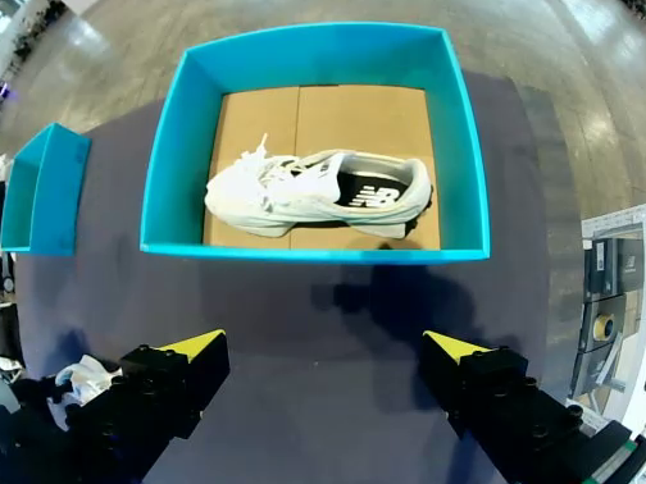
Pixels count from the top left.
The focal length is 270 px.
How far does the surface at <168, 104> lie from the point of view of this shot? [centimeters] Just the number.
27.6
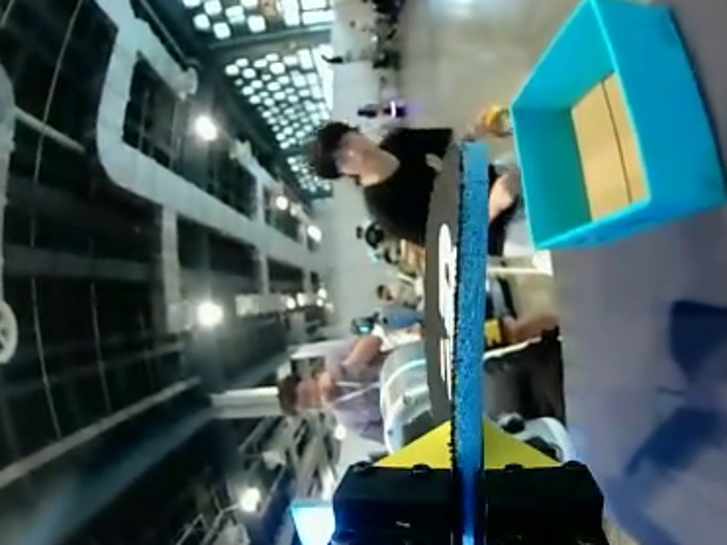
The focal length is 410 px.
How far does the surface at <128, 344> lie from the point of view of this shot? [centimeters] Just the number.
539.2
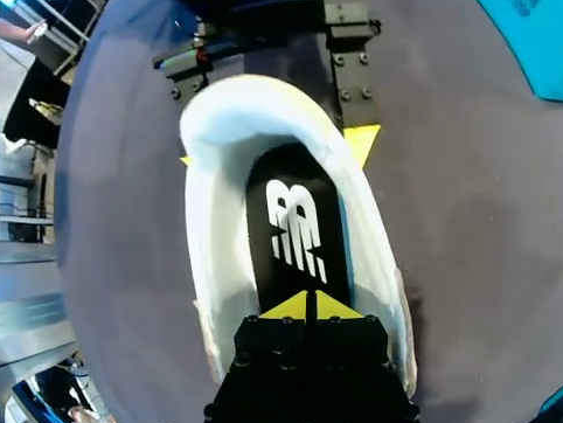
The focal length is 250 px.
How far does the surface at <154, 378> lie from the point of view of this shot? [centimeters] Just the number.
19.9
